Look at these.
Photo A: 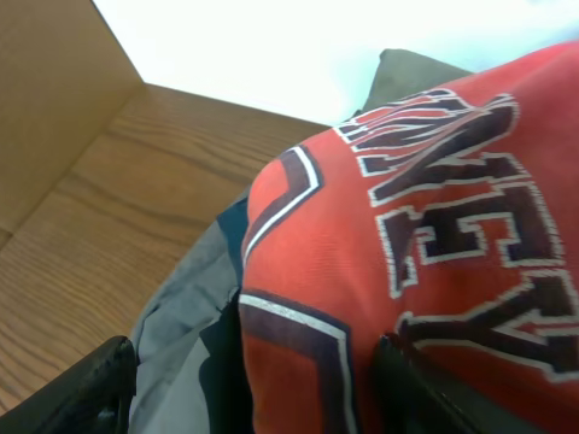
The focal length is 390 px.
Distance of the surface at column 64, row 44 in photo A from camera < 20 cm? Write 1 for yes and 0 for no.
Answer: 0
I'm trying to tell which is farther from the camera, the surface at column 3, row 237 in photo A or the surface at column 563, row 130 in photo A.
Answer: The surface at column 3, row 237 in photo A
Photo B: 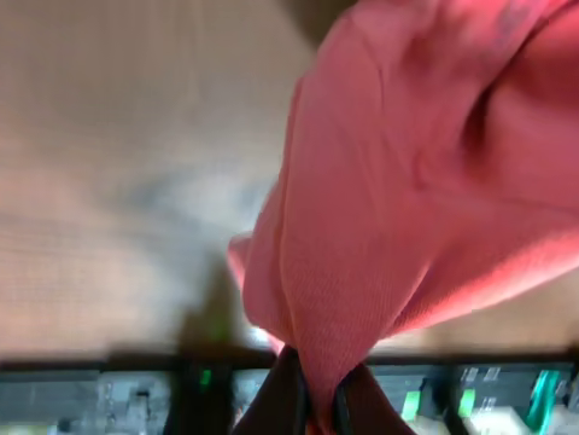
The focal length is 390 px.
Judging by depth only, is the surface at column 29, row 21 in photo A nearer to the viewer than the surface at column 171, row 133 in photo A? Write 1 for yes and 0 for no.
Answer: 1
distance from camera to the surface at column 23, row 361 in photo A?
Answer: Around 28.4 cm
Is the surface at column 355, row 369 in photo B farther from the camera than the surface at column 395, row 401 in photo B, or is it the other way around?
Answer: The surface at column 395, row 401 in photo B
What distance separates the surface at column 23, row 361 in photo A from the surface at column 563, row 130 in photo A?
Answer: Around 35.6 cm
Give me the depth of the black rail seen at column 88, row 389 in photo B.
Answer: Around 38.8 cm
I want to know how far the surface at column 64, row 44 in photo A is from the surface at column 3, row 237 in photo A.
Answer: Around 18.8 cm
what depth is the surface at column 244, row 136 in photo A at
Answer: Around 36.1 cm
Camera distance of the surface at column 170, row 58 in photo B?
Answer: Around 33.6 cm
